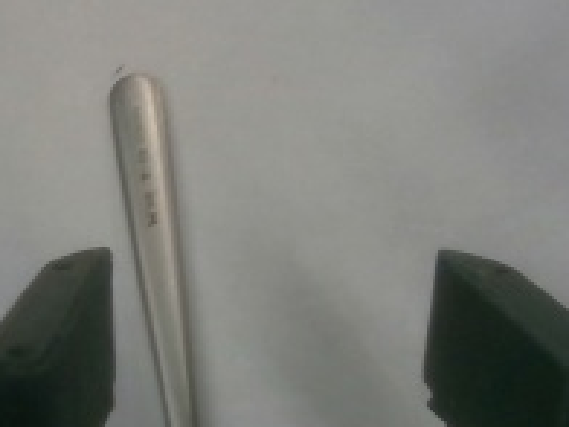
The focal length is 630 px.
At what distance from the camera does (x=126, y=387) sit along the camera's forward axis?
148 millimetres

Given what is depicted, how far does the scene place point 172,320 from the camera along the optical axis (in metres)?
0.150

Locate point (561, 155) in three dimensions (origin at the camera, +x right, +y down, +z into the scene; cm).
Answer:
(6.6, -1.4, 16.1)

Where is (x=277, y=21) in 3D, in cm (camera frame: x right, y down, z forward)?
(-0.2, -4.8, 16.2)

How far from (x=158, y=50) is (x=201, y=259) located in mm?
54

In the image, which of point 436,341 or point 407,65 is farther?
point 407,65

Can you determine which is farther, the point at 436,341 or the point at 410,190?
the point at 410,190

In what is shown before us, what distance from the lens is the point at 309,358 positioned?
151 mm

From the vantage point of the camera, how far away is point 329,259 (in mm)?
155

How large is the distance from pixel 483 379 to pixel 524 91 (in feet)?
0.323

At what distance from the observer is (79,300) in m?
0.083

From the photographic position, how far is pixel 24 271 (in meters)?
0.150

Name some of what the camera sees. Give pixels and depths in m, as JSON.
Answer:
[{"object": "fork", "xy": [161, 294], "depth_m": 0.150}]

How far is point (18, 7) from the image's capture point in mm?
159

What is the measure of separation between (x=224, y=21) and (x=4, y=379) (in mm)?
118

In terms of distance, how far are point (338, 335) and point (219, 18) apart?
0.276 feet

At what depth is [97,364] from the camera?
90mm
